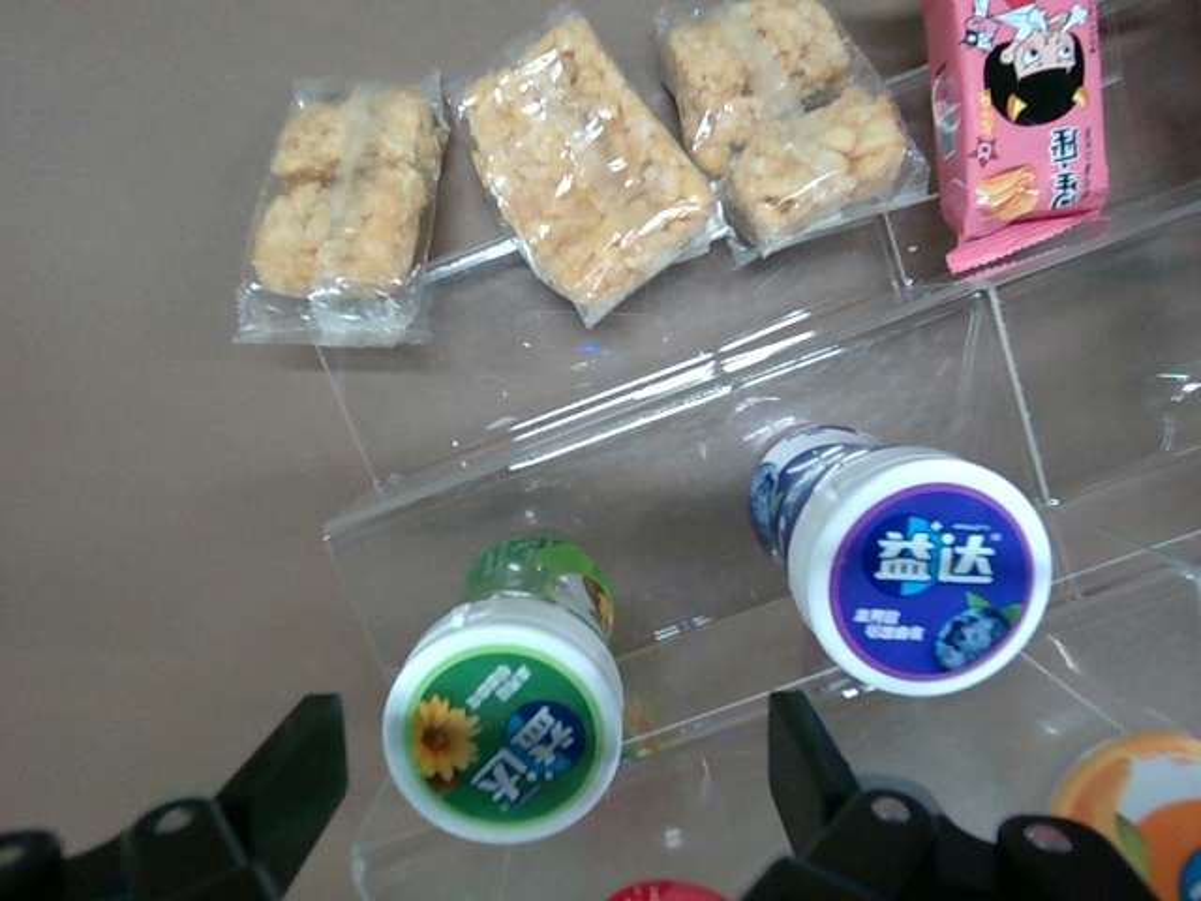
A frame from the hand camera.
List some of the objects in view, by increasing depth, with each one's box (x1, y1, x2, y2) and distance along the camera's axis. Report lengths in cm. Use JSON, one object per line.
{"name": "pink snack packet", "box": [923, 0, 1109, 272], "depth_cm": 24.2}
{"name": "wrapped rice cracker", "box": [236, 75, 448, 345], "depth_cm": 27.0}
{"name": "wrapped rice cracker", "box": [452, 11, 722, 327], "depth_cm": 27.3}
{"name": "clear plastic tray", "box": [325, 0, 1201, 901], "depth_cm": 31.8}

